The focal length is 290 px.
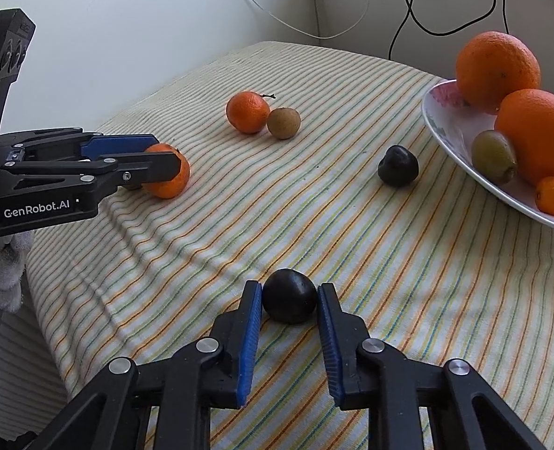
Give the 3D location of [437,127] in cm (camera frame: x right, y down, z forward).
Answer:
(10.5, -6.4, 15.9)

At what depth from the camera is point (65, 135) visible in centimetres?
15.7

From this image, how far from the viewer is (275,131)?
0.22 meters

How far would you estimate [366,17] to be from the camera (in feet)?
1.39

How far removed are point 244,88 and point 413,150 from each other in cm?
20.4

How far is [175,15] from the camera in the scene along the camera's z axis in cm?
32.0

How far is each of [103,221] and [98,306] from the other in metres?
0.07

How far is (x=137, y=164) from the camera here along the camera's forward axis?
151 millimetres

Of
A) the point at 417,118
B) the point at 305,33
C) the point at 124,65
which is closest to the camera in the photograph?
the point at 417,118

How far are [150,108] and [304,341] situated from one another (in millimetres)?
325

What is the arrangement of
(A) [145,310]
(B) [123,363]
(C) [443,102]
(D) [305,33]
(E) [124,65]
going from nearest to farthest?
(B) [123,363] → (A) [145,310] → (C) [443,102] → (E) [124,65] → (D) [305,33]

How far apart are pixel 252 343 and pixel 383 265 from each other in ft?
0.25

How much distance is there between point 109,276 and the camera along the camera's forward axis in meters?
0.15

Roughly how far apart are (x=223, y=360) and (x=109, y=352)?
3.51 inches

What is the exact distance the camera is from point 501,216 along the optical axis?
0.454 feet

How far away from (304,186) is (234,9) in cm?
39.7

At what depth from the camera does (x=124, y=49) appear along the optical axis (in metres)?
0.30

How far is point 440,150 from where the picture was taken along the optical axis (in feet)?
0.60

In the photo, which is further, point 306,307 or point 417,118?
point 417,118

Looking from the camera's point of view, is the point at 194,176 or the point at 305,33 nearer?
the point at 194,176

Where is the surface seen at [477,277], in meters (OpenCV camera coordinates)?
(0.101, 0.027, 0.118)

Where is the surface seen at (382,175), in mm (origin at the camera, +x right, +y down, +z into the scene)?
(65, -31, 167)

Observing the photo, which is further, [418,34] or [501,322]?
[418,34]
